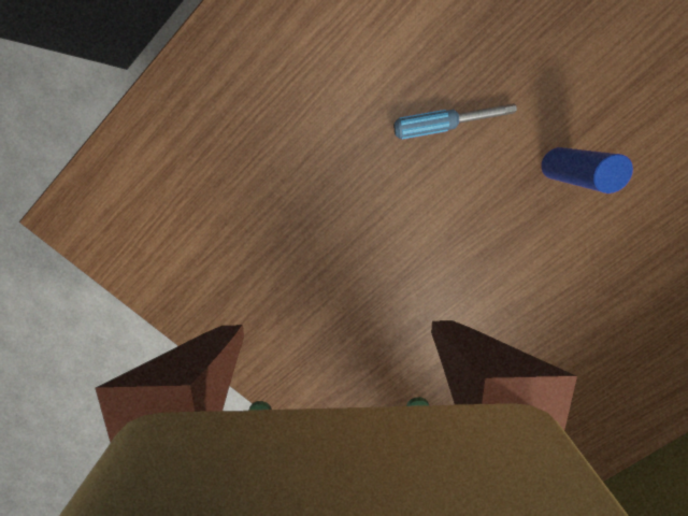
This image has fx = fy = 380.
how much sideways and how much vertical for the gripper to target the cylinder @ (588, 169)
[A] right: 7.7 inches / up: 1.4 inches
[B] left: 7.7 inches / down: 1.4 inches
[C] right: 7.7 inches / down: 1.4 inches
[D] left: 7.7 inches / up: 1.4 inches
[A] right: 7.7 inches / up: 1.4 inches
Which way is the screwdriver @ (444, 120) from the gripper, left or right?
[A] right
[B] left
[A] right
What planar move lines the claw up with the surface at (397, 133), no forward motion?
[A] right: 2.1 inches / up: 2.4 inches
[B] right: 2.1 inches / down: 2.4 inches
[C] left: 2.1 inches / down: 2.4 inches
[D] left: 2.1 inches / up: 2.4 inches
[A] right: 2.1 inches / up: 2.4 inches
Which way, and how far, should the hand shift sideways to be centered on the surface at (662, 20)?
[A] right: 10.9 inches
[B] left: 10.9 inches
[A] right: 10.9 inches
Is the surface at (357, 84) inside 6 inches of the manipulator's finger tips?
[A] Yes
[B] No
[B] No
End effector frame, image vertical: up or down toward the screwdriver @ (444, 120)?
[A] up
[B] down
[A] up
Checking: how far is the cylinder @ (588, 169) from my camera right now?
[A] 11.4 inches
[B] 23.7 inches
[A] 11.4 inches
